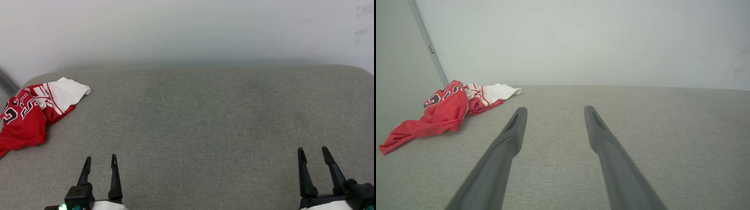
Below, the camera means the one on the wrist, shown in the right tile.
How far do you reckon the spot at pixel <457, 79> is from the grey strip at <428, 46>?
They're about 18.6 centimetres apart.
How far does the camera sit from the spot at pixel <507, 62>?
66.8 centimetres from the camera.
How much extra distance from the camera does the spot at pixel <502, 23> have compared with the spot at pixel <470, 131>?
Approximately 29.2 centimetres.
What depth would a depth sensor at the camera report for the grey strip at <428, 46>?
Roughly 63.0 centimetres.
